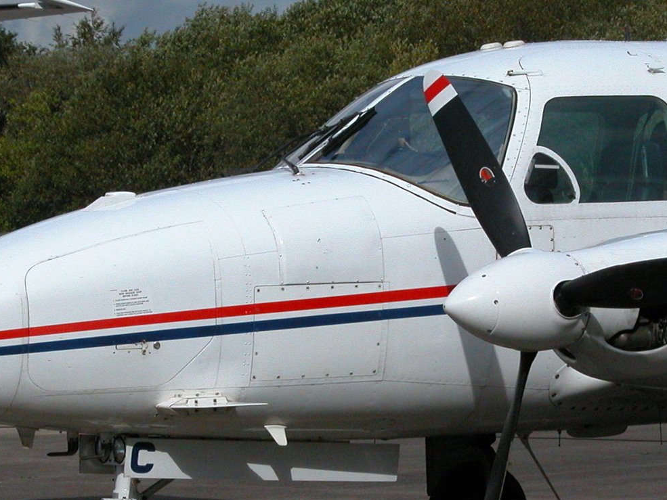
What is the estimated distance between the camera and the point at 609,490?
29.7 m

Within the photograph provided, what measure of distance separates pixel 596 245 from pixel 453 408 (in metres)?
1.26

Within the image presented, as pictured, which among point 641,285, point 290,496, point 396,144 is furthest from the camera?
point 290,496

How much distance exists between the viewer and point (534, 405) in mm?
18215

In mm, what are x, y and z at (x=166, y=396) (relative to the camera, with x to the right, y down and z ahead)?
(-850, 746, 16230)

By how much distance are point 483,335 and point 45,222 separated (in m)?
3.34

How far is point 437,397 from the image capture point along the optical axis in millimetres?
17548

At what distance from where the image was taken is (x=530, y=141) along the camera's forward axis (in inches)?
699

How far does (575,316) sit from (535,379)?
2581mm

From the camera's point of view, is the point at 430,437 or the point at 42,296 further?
the point at 430,437

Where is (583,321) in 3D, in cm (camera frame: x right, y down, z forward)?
(121, 35, 1553)

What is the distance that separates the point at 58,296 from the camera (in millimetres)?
15797

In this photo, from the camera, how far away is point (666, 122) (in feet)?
59.5

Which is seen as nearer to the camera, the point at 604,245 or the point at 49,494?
the point at 604,245

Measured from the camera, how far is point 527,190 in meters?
17.6

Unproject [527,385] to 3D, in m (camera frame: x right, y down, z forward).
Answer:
(1.08, 0.76, 17.89)

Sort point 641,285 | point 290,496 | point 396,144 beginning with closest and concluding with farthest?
point 641,285 < point 396,144 < point 290,496

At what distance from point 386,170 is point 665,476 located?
46.8 feet

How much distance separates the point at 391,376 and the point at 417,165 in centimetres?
130

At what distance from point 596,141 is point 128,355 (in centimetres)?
342

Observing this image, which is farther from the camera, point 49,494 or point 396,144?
point 49,494

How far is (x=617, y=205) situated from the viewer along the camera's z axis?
17840mm

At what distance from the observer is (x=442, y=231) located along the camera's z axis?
56.8 ft
